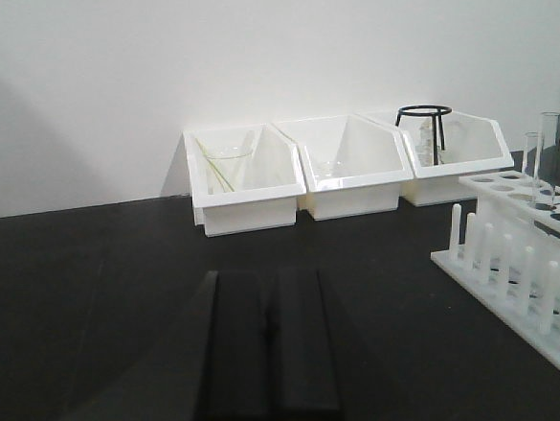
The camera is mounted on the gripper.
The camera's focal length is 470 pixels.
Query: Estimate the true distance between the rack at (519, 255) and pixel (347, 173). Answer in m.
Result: 0.421m
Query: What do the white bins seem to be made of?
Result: They seem to be made of plastic.
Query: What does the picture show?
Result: A black tabletop holds three white open bins against a pale wall, with a white rack holding clear tubes on the right.
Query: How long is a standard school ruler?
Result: A standard school ruler is about 30 centimetres long.
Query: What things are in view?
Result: There are three white bins, a black ring-shaped stand, a white rack with pegs, some clear tubes, a black table and dark gripper fingers.
